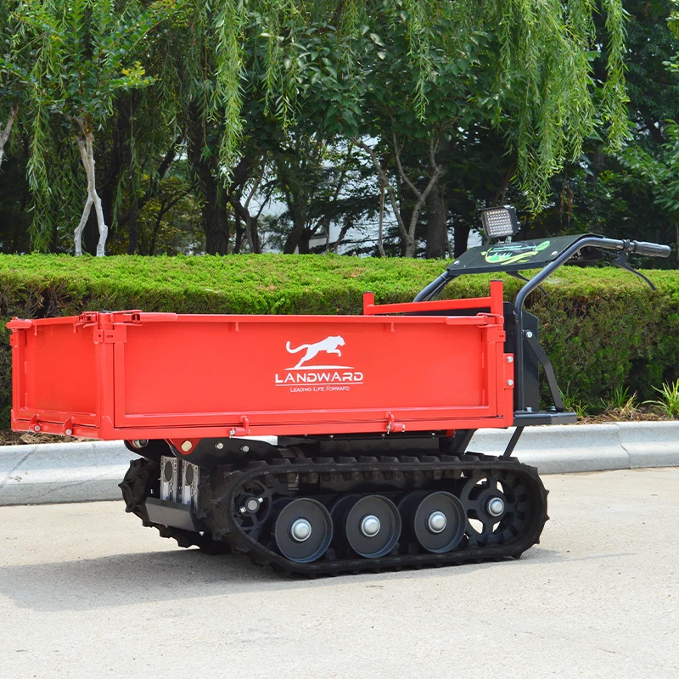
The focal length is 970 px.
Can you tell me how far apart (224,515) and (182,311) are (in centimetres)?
419

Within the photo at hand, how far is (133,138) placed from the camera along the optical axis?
1473 cm

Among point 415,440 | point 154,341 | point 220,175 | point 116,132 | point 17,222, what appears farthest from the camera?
point 17,222

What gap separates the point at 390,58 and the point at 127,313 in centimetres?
963

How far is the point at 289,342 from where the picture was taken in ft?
19.3

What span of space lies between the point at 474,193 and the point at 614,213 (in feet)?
9.41

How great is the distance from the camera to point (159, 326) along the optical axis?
551cm

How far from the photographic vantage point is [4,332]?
9.16 meters

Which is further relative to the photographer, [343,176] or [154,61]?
[343,176]

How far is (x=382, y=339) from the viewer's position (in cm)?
617

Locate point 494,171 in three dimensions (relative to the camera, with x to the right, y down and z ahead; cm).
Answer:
(274, -298, 1720)

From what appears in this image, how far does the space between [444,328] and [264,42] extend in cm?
776

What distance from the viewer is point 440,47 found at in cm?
1379

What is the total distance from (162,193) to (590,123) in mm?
12914

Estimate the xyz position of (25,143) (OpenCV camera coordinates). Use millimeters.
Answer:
(-5428, -3401, 16844)

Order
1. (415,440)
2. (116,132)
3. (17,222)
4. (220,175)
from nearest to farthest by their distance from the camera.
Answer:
(415,440)
(220,175)
(116,132)
(17,222)

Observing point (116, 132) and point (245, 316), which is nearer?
point (245, 316)

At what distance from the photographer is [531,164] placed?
14.5 metres

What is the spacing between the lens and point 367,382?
6.12m

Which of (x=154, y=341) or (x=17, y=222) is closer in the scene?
(x=154, y=341)

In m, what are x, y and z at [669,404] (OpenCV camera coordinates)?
(4.09, 0.80, 12.06)

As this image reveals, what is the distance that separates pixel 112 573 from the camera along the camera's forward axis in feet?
20.2

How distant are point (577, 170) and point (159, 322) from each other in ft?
46.7
